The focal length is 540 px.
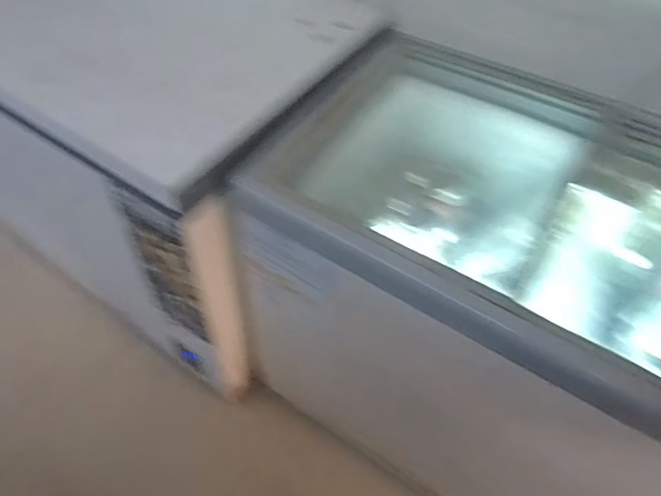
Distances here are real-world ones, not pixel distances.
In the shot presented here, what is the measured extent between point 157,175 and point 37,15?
0.711m

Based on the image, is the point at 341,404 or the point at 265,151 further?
the point at 341,404

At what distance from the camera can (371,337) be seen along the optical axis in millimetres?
1362

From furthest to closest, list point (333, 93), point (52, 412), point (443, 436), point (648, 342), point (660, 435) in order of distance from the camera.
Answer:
1. point (52, 412)
2. point (443, 436)
3. point (333, 93)
4. point (648, 342)
5. point (660, 435)

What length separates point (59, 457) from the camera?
60.93 inches

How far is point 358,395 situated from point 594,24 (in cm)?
107.7

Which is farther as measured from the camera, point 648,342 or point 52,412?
point 52,412

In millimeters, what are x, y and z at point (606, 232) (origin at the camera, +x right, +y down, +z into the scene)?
(474, -29, 973)

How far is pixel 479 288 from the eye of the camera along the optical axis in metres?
0.778

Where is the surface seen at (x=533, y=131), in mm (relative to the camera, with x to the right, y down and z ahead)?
(388, -226, 1058)

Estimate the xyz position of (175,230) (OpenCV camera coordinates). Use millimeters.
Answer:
(-279, -32, 935)

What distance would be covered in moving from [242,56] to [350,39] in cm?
23.2

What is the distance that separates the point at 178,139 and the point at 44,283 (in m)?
1.254

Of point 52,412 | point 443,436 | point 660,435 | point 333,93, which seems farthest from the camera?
point 52,412

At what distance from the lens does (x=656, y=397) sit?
0.705 meters

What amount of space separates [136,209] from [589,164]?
818mm

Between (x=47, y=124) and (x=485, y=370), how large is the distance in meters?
1.070

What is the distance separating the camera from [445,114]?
1094 mm

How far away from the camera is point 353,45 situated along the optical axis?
3.661 feet

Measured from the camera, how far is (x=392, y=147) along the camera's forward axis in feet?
3.461

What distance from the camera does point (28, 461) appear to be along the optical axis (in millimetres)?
1525

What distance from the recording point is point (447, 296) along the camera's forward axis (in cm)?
80.1

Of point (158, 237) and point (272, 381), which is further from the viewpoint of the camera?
point (272, 381)
